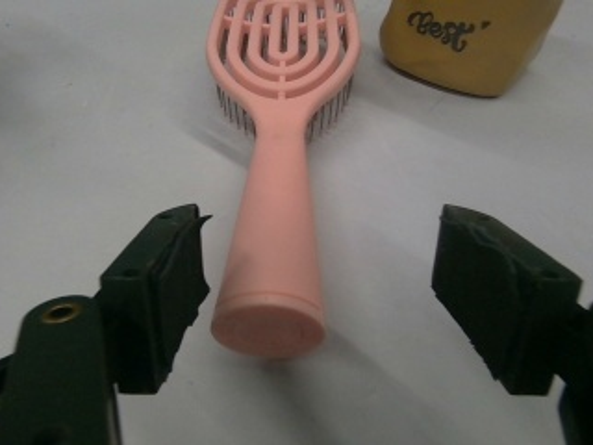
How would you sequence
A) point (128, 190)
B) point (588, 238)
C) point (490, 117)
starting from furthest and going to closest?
point (490, 117), point (128, 190), point (588, 238)

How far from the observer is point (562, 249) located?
150mm

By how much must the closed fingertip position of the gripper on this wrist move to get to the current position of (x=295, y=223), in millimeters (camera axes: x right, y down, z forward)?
(-6, -8, 12)

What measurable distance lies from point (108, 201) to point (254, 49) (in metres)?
0.096

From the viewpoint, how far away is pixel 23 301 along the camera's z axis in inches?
5.61

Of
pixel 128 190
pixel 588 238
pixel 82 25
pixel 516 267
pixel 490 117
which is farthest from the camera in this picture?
pixel 82 25

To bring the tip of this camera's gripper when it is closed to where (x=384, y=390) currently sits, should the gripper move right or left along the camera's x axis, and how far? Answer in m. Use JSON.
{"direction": "right", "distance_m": 0.020}

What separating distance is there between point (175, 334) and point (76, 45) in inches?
10.42

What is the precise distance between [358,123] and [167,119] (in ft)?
0.324

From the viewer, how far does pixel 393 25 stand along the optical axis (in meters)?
0.211

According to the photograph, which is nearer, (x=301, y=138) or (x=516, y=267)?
(x=516, y=267)

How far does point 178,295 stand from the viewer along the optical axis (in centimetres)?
8.2

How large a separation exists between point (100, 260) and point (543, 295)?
0.144 metres

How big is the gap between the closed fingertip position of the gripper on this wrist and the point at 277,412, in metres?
0.049

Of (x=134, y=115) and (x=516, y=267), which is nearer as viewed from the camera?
(x=516, y=267)

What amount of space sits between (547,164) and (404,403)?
127 mm

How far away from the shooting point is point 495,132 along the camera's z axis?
0.193 m

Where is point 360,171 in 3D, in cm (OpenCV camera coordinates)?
(2.8, -2.3, 17.9)

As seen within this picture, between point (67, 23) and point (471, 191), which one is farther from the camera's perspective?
point (67, 23)

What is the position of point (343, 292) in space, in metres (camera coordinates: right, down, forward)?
(0.016, 0.024, 0.142)

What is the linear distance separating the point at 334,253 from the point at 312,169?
0.153 feet

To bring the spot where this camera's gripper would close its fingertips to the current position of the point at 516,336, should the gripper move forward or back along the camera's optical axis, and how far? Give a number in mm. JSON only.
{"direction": "back", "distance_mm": 37}

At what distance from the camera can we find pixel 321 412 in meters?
0.117

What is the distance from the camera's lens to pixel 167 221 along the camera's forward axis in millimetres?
90

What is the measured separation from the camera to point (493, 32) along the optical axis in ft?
0.600

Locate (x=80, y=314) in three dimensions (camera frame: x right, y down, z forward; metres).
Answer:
(-0.036, 0.015, 0.066)

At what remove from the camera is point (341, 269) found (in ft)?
0.484
